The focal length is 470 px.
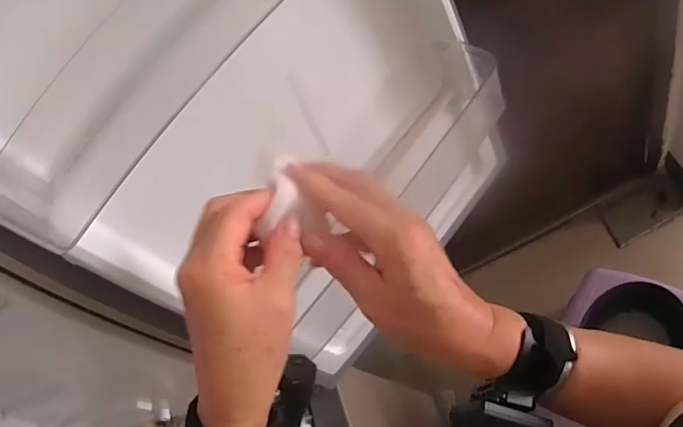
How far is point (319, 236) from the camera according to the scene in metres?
0.274

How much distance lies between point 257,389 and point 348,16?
0.332m

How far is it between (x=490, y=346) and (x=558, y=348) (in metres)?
0.047

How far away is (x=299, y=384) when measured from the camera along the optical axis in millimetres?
297

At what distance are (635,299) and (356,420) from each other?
582 mm

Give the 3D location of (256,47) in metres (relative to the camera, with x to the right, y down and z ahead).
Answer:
(-0.071, -0.136, 0.371)

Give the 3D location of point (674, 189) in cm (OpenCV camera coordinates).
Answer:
(97.8, -5.8, 114.2)

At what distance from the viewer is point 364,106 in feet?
1.615

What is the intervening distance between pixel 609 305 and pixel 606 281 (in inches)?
1.89

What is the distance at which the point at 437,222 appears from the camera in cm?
71.0

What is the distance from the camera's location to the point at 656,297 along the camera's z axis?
78.0cm

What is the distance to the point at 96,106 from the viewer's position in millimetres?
284

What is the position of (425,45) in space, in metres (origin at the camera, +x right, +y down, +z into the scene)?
(0.089, -0.177, 0.475)

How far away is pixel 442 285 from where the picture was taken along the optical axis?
0.843ft

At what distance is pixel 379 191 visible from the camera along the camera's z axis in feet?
0.923

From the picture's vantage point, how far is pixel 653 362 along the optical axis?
258mm
